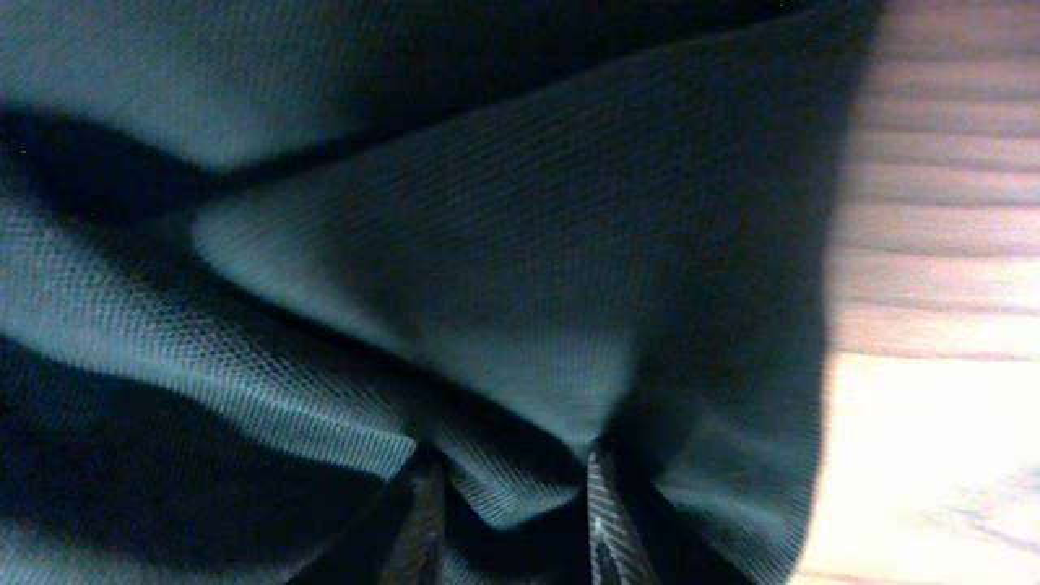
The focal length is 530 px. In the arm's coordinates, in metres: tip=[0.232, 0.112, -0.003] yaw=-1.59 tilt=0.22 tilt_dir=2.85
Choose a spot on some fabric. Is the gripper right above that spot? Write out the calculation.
Fabric: at (327, 265)
Where the gripper would land: (514, 483)
Offset right in the image ~ -0.029 m
Offset up in the image ~ 0.040 m
Image right, in the arm's axes = (cos(yaw), sin(yaw)) = (cos(-1.59), sin(-1.59)) = (-0.019, -1.000)
Image up, in the arm's axes = (-sin(yaw), cos(yaw)) = (1.000, -0.019)
Move = offset right * image right + offset up * image up = -0.029 * (-0.019, -1.000) + 0.040 * (1.000, -0.019) = (0.041, 0.028) m
Goal = tip + move = (0.232, 0.112) + (0.041, 0.028) = (0.273, 0.140) m
Distance to move = sqrt(0.041**2 + 0.028**2) = 0.050 m
Lined up (within 0.02 m)? 0.050 >= 0.02, so no
